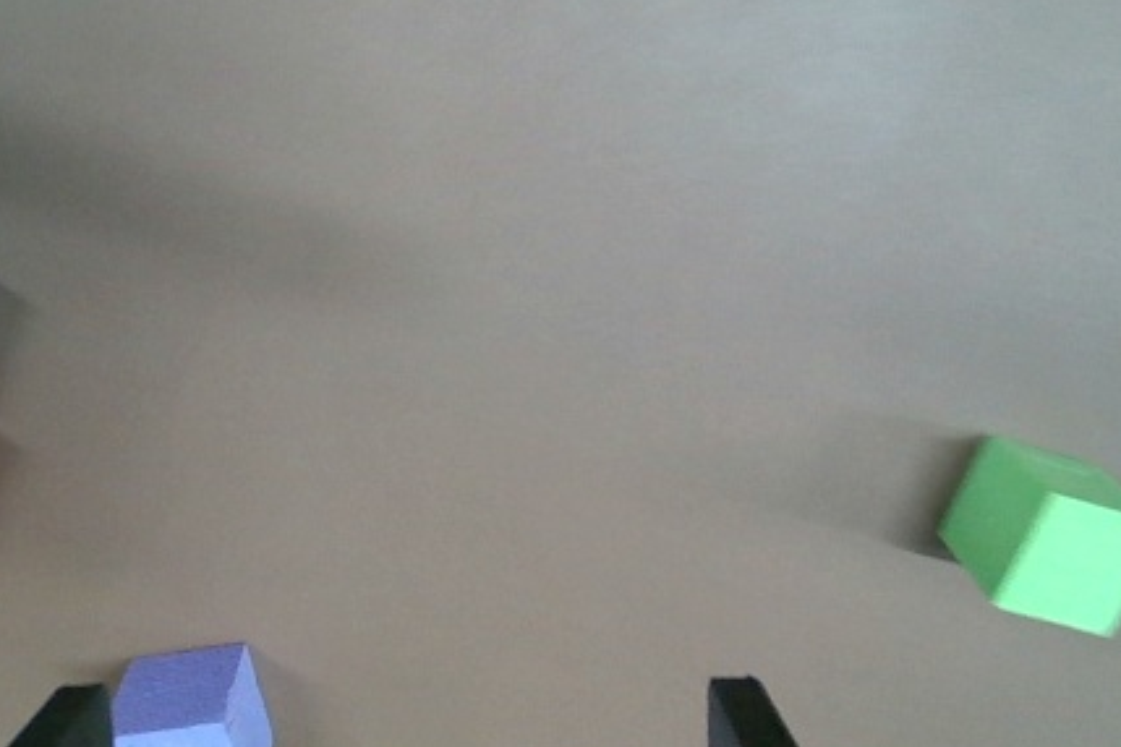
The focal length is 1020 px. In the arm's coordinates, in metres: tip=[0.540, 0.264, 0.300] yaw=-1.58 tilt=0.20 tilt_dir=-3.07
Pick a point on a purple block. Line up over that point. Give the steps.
Purple block: at (194, 743)
Where the gripper would land: (438, 249)
Gap right in the picture ≈ -0.115 m
Gap up in the picture ≈ -0.215 m
Picture right, in the arm's axes = (cos(yaw), sin(yaw)) = (cos(-1.58), sin(-1.58)) = (-0.009, -1.000)
Picture up, in the arm's axes = (-sin(yaw), cos(yaw)) = (1.000, -0.009)
Move = gap right × picture right + gap up × picture up = -0.115 × (-0.009, -1.000) + (-0.215) × (1.000, -0.009) = (-0.214, 0.117) m
New position = tip + move = (0.540, 0.264) + (-0.214, 0.117) = (0.326, 0.381) m
Distance to move = √((-0.214)² + 0.117²) = 0.244 m
Lined up before moving (within 0.02 m)? 0.244 ≥ 0.02, so no
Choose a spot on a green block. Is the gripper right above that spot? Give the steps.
Green block: at (1054, 534)
Where the gripper would land: (438, 249)
Gap right in the picture ≈ 0.270 m
Gap up in the picture ≈ -0.121 m
Picture right, in the arm's axes = (cos(yaw), sin(yaw)) = (cos(-1.58), sin(-1.58)) = (-0.009, -1.000)
Picture up, in the arm's axes = (-sin(yaw), cos(yaw)) = (1.000, -0.009)
Move = gap right × picture right + gap up × picture up = 0.270 × (-0.009, -1.000) + (-0.121) × (1.000, -0.009) = (-0.123, -0.269) m
New position = tip + move = (0.540, 0.264) + (-0.123, -0.269) = (0.417, -0.005) m
Distance to move = √((-0.123)² + (-0.269)²) = 0.296 m
Lined up (within 0.02 m)? 0.296 ≥ 0.02, so no
